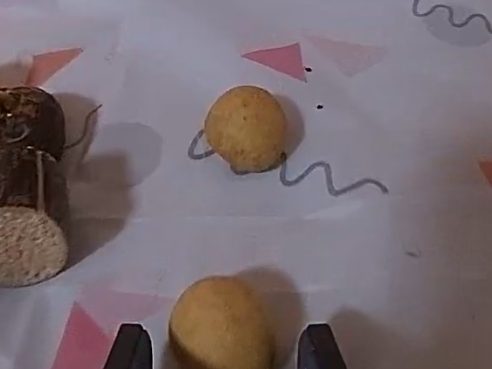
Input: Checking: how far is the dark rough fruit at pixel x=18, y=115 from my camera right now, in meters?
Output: Close to 0.175 meters.
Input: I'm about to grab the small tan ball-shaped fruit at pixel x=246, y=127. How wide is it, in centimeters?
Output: My estimate is 2.6 centimeters.
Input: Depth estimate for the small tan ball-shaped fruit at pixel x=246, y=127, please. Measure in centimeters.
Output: Its depth is about 16.3 centimeters.
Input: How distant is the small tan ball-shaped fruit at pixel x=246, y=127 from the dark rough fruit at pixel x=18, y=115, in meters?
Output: It comes to 0.079 meters.
